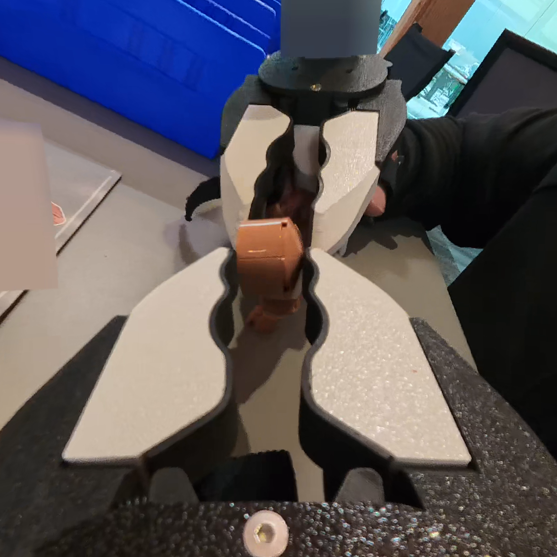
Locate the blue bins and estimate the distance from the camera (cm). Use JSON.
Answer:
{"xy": [45, 0], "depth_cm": 25.5}

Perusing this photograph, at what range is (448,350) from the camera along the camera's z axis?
0.085m

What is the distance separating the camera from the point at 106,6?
0.254 m

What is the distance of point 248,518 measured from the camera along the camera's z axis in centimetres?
5.0

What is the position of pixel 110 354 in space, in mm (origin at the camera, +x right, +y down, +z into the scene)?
(-37, 17, 80)

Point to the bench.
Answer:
[126,300]

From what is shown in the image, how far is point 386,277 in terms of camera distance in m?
0.350

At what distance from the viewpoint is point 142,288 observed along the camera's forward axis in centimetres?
20.5

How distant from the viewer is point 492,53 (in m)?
0.848

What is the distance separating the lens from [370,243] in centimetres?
38.2

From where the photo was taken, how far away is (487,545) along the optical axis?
52mm

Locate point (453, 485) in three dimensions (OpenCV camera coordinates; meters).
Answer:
(0.028, 0.033, 0.059)
